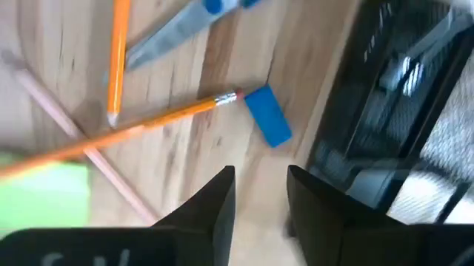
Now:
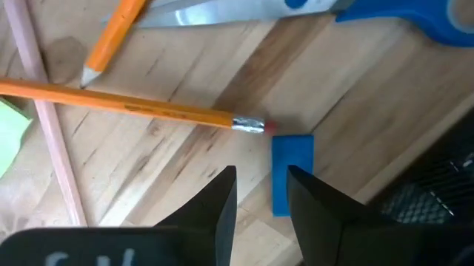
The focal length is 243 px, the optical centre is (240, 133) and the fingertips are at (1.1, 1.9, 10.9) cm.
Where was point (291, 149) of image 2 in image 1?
[260, 100]
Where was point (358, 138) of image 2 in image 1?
[297, 72]
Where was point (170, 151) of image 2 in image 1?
[185, 140]
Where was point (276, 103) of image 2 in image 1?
[236, 76]
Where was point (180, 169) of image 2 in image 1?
[196, 150]
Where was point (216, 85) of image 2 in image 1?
[192, 84]
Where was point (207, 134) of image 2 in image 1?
[203, 117]
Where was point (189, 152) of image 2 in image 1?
[197, 135]
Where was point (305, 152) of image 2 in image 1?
[269, 99]
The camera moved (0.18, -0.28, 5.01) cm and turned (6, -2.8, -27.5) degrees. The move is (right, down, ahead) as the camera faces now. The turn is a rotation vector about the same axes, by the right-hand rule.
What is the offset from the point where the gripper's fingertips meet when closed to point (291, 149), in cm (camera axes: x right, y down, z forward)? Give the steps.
Same point in image 1: (260, 100)
Lens distortion: small
Without the rotation = (260, 100) rotated by (-6, 2.8, 27.5) degrees = (278, 140)
Disparity in x = 278 - 291 = -13 px
Pixels from centre = 278 - 240 = 38 px
Depth = (focal length * move right - pixels from centre * move ahead) / disparity = (243 * 0.18 - 38 * 5.01) / (-13) = (43.74 - 190.38) / (-13) = -146.64 / (-13) = 11.3 cm
Right of the camera = (x - centre x) * depth / focal length = (291 - 240) * 11.3 / 243 = 2.4 cm
Down from the camera = (y - centre y) * depth / focal length = (149 - 133) * 11.3 / 243 = 0.7 cm
From the fingertips = (right, down, depth) - fingertips = (2.4, 0.7, 11.3) - (1.1, 1.9, 10.9) = (1.3, -1.2, 0.4) cm
Between the fingers? maybe
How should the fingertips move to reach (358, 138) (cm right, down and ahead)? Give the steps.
Same point in image 1: (297, 72)
Lens distortion: small
Without the rotation = (297, 72) rotated by (-6, 2.8, 27.5) degrees = (324, 133)
Disparity in x = 324 - 358 = -34 px
Pixels from centre = 324 - 240 = 84 px
Depth = (focal length * move right - pixels from centre * move ahead) / disparity = (243 * 0.18 - 84 * 5.01) / (-34) = (43.74 - 420.84) / (-34) = -377.1 / (-34) = 11.1 cm
Right of the camera = (x - centre x) * depth / focal length = (358 - 240) * 11.1 / 243 = 5.4 cm
Down from the camera = (y - centre y) * depth / focal length = (138 - 133) * 11.1 / 243 = 0.2 cm
From the fingertips = (right, down, depth) - fingertips = (5.4, 0.2, 11.1) - (1.1, 1.9, 10.9) = (4.3, -1.7, 0.2) cm
Between the fingers? maybe
